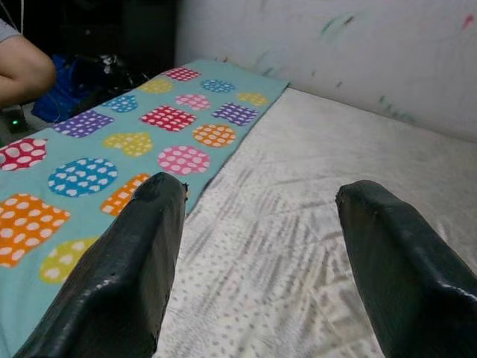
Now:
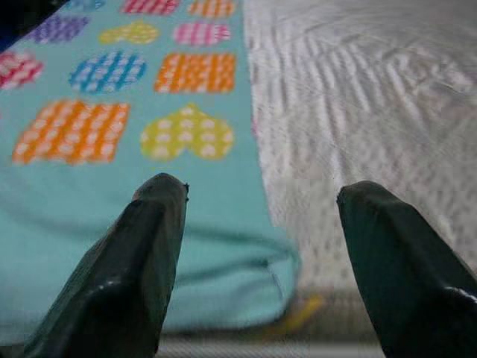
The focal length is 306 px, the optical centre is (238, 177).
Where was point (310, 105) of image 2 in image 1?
[213, 268]
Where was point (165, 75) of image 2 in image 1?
[119, 194]
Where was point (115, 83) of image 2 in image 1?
[81, 188]
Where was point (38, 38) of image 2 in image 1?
[64, 128]
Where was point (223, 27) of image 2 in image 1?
[207, 158]
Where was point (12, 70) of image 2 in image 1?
[22, 153]
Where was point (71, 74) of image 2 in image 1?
[57, 170]
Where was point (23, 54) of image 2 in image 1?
[42, 140]
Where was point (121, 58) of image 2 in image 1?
[104, 166]
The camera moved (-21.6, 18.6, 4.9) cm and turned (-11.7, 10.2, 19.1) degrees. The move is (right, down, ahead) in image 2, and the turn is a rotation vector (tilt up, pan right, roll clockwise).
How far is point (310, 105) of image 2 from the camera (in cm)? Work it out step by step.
In image 1: (213, 268)
Lens distortion: small
Corrected for the turn = (213, 268) rotated by (11.7, -10.2, -19.1) degrees = (181, 217)
Parallax in x = 181 - 310 = -129 px
Pixels from centre = 181 - 238 = -57 px
Depth = (focal length × move right - pixels from centre × move ahead) / parallax = (306 × (-21.6) - (-57) × 4.9) / (-129) = (-6609.6 - (-279.3)) / (-129) = -6330.3 / (-129) = 49.1 cm
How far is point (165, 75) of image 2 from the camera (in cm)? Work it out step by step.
In image 1: (119, 194)
Lens distortion: small
Corrected for the turn = (119, 194) rotated by (11.7, -10.2, -19.1) degrees = (55, 182)
Parallax in x = 55 - 165 = -110 px
Pixels from centre = 55 - 238 = -183 px
Depth = (focal length × move right - pixels from centre × move ahead) / parallax = (306 × (-21.6) - (-183) × 4.9) / (-110) = (-6609.6 - (-896.7)) / (-110) = -5712.9 / (-110) = 51.9 cm
